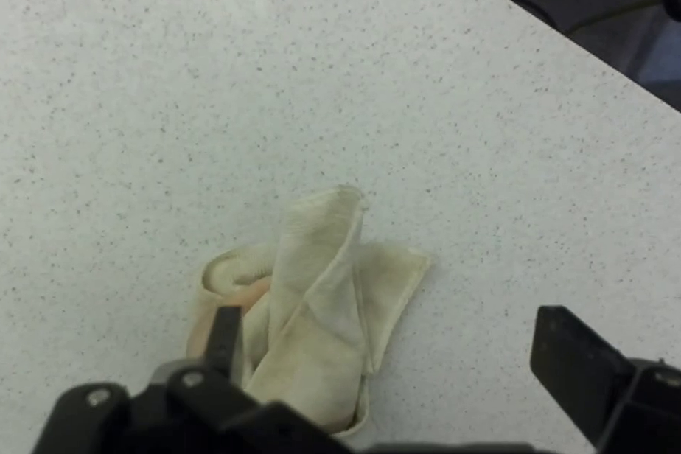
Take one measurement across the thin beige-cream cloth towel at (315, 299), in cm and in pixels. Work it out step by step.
True size: about 12.3 cm
Edge pixels: (215, 258), (391, 330)
Size in pixels = sqrt((391 - 215)^2 + (330 - 258)^2) = 190 px
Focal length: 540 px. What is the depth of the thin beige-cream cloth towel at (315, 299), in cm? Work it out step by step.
Depth = focal length * true size / size in pixels = 540 * 12.3 / 190 = 35.0 cm
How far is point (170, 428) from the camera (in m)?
0.112
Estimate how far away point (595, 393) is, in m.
0.129
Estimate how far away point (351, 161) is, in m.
0.319
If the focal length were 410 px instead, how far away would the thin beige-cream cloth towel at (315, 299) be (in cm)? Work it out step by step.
Depth = focal length * true size / size in pixels = 410 * 12.3 / 190 = 26.5 cm
